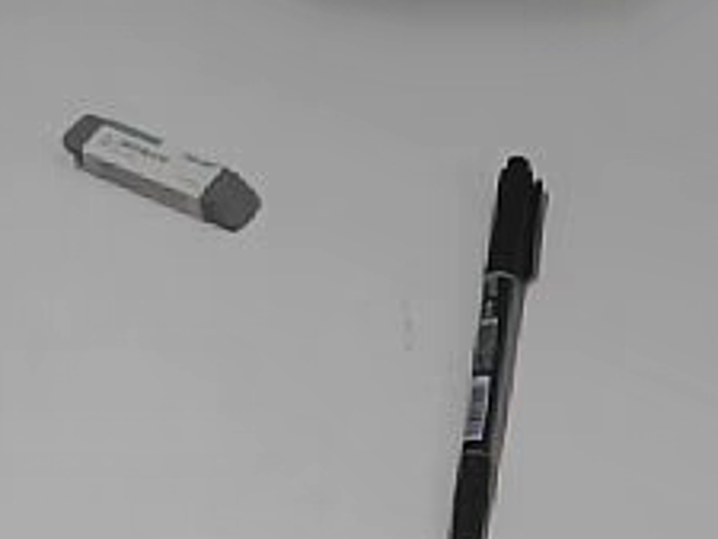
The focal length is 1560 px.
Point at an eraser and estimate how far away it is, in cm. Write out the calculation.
Location: (119, 151)
Edge pixels: (70, 131), (257, 212)
Size in the image = √((257 − 70)² + (212 − 131)²) = 204 px
Physical size ≈ 6.5 cm
Depth = focal length × physical size ÷ size in the image = 1560 × 6.5 ÷ 204 = 49.7 cm
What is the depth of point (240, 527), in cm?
40.9
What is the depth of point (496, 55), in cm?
51.7
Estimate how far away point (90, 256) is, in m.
0.467
